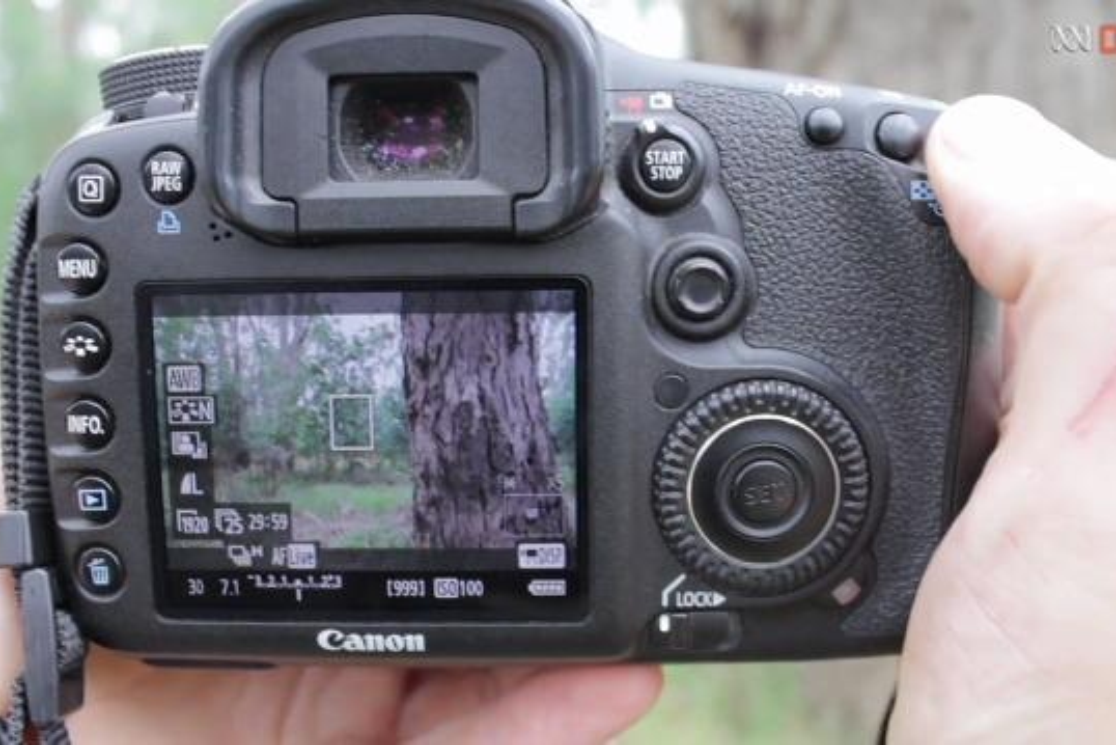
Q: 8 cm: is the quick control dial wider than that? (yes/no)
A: no
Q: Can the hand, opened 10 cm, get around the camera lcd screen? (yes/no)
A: yes
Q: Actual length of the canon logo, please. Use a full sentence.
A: The estimated length of the canon logo is 1.6 cm.
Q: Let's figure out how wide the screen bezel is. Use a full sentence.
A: A grasp on the screen bezel requires a jaw opening of about 6.5 cm.
